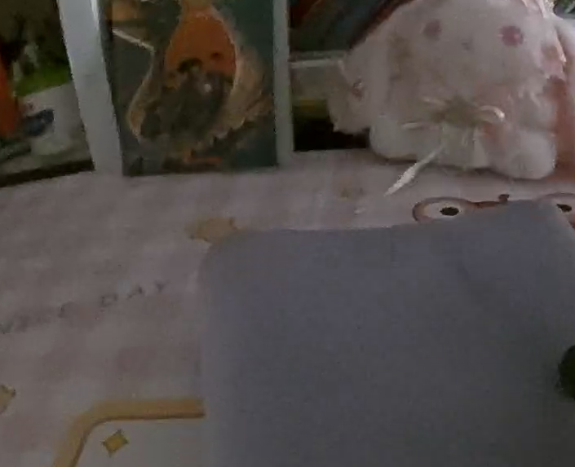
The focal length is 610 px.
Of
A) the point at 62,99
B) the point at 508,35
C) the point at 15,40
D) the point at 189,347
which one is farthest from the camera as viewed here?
the point at 15,40

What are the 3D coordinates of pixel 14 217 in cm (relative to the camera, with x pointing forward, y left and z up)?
(55.6, 26.7, 2.8)

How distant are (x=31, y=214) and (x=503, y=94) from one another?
428 millimetres

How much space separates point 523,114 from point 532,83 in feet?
0.09

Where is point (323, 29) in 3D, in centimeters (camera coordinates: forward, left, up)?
(60.4, -2.9, 21.1)

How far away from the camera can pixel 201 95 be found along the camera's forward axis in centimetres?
53.5

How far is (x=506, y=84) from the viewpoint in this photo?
0.44 m

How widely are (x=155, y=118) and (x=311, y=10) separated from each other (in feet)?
0.61

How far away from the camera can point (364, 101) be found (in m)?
0.52

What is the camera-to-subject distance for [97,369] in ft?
1.06

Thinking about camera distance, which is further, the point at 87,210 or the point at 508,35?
the point at 87,210

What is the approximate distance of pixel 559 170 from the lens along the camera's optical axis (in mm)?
477

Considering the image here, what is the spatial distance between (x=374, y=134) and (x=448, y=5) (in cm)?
12.7

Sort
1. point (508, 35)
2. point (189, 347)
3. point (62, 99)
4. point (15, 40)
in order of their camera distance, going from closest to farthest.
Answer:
point (189, 347) → point (508, 35) → point (62, 99) → point (15, 40)

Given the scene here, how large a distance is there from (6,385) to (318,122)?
372 mm

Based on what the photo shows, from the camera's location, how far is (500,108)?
44.5cm

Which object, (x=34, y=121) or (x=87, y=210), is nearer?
(x=87, y=210)

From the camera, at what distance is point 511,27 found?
0.43 metres

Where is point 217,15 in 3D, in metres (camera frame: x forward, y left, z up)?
(0.508, 0.066, 0.192)

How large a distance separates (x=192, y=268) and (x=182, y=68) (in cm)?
21.9

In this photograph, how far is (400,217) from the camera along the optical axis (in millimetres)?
430

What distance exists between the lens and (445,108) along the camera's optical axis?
0.47 m
